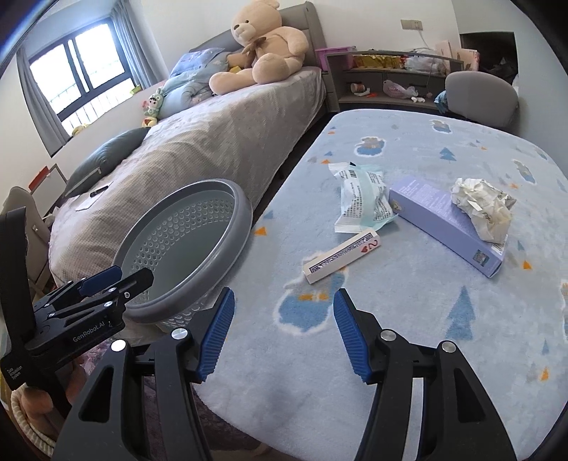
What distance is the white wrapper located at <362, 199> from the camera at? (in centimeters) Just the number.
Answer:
22.1
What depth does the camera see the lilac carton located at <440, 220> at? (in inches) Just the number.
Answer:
7.0
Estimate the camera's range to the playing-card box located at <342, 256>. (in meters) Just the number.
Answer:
0.203
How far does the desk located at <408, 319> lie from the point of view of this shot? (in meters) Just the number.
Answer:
0.154
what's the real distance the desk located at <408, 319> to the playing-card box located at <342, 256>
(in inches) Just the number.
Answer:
3.4
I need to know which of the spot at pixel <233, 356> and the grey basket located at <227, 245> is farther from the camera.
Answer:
grey basket located at <227, 245>
